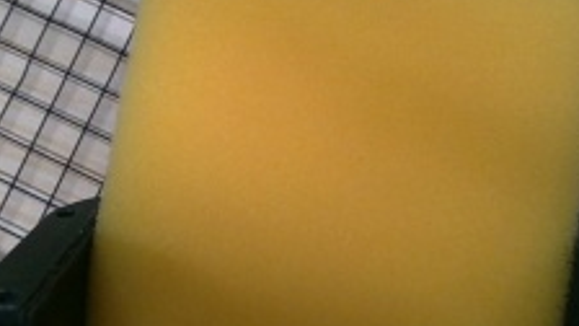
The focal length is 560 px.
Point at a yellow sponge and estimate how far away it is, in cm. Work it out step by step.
Position in the image: (337, 228)
Edge pixels: (104, 197), (567, 270)
Span in the image = sqrt((567 - 104)^2 + (270 - 197)^2) = 469 px
Real span ≈ 6.5 cm
Depth = focal length * real span / span in the image = 560 * 6.5 / 469 = 7.8 cm
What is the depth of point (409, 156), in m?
0.076
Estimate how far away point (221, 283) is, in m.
0.079
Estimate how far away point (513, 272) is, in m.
0.076
